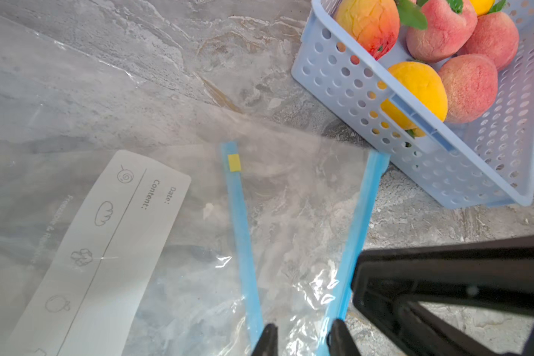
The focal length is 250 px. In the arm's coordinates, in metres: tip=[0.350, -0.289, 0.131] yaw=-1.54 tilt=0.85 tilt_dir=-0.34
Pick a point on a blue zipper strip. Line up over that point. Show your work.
Blue zipper strip: at (237, 204)
Spot straight below the gripper: (249, 301)
Offset right in the picture ≈ -0.014 m
Offset up in the picture ≈ 0.070 m
Picture right, in the arm's axes = (cos(yaw), sin(yaw)) = (cos(-1.54), sin(-1.54)) = (0.031, -1.000)
Picture up, in the arm's axes = (-sin(yaw), cos(yaw)) = (1.000, 0.031)
Move = offset right × picture right + offset up × picture up = -0.014 × (0.031, -1.000) + 0.070 × (1.000, 0.031) = (0.070, 0.016) m
Target = tip + move = (0.350, -0.289) + (0.070, 0.016) = (0.420, -0.273) m
Distance to move = √(0.070² + 0.016²) = 0.072 m
Lined up to begin with (within 0.02 m)? 0.072 ≥ 0.02, so no
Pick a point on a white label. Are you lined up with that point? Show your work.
White label: at (66, 343)
Spot straight below the gripper: (249, 301)
Offset right in the picture ≈ -0.110 m
Offset up in the picture ≈ -0.018 m
Picture right, in the arm's axes = (cos(yaw), sin(yaw)) = (cos(-1.54), sin(-1.54)) = (0.031, -1.000)
Picture up, in the arm's axes = (-sin(yaw), cos(yaw)) = (1.000, 0.031)
Move = offset right × picture right + offset up × picture up = -0.110 × (0.031, -1.000) + (-0.018) × (1.000, 0.031) = (-0.021, 0.109) m
Target = tip + move = (0.350, -0.289) + (-0.021, 0.109) = (0.329, -0.180) m
Distance to move = √((-0.021)² + 0.109²) = 0.111 m
Lined up (within 0.02 m)? 0.111 ≥ 0.02, so no
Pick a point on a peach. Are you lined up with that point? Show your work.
Peach: at (468, 74)
Spot straight below the gripper: (249, 301)
Offset right in the picture ≈ 0.206 m
Offset up in the picture ≈ 0.206 m
Picture right, in the arm's axes = (cos(yaw), sin(yaw)) = (cos(-1.54), sin(-1.54)) = (0.031, -1.000)
Picture up, in the arm's axes = (-sin(yaw), cos(yaw)) = (1.000, 0.031)
Move = offset right × picture right + offset up × picture up = 0.206 × (0.031, -1.000) + 0.206 × (1.000, 0.031) = (0.212, -0.200) m
Target = tip + move = (0.350, -0.289) + (0.212, -0.200) = (0.562, -0.489) m
Distance to move = √(0.212² + (-0.200)²) = 0.291 m
Lined up (within 0.02 m)? 0.291 ≥ 0.02, so no
